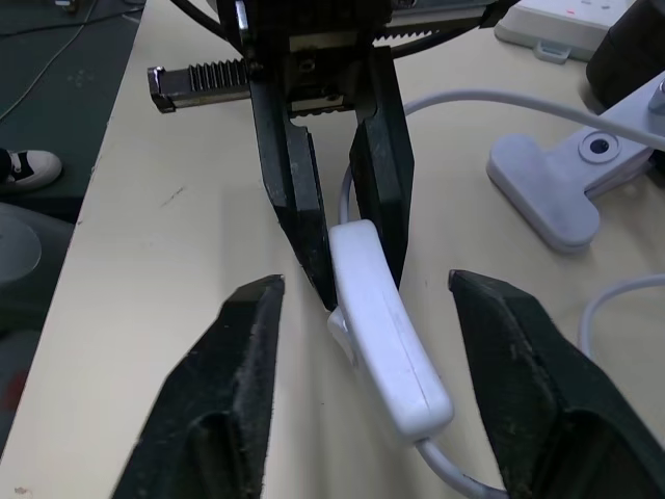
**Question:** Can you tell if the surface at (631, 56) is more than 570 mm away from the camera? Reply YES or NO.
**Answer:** NO

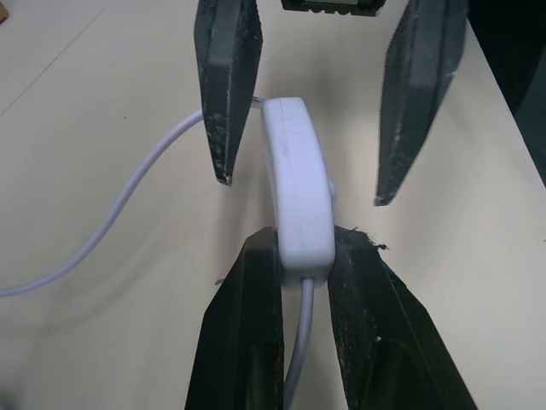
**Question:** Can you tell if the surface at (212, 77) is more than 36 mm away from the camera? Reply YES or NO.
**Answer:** YES

